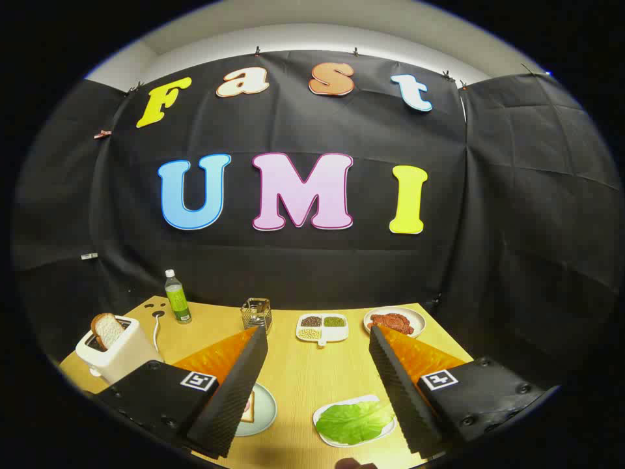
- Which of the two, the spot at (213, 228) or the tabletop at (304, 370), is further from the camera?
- the spot at (213, 228)
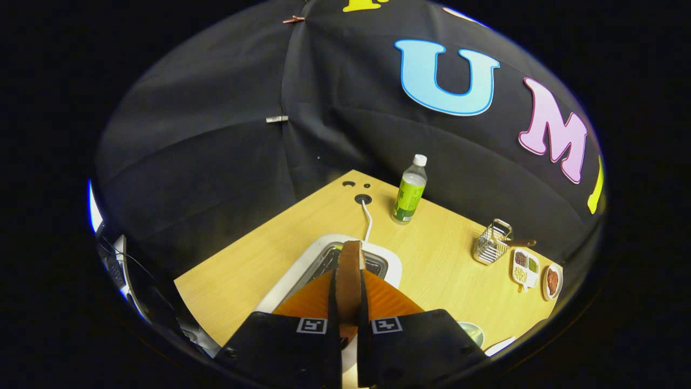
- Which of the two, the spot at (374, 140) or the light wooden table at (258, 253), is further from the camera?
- the spot at (374, 140)
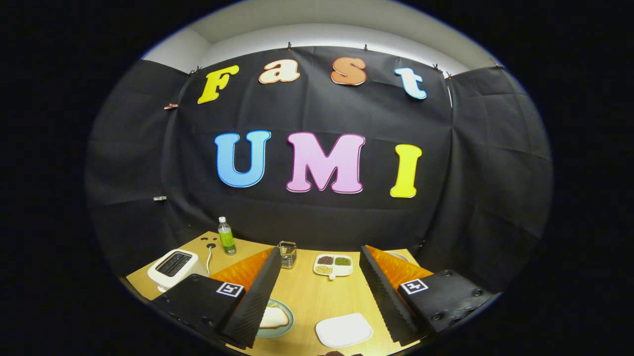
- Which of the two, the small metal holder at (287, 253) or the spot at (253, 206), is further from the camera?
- the spot at (253, 206)
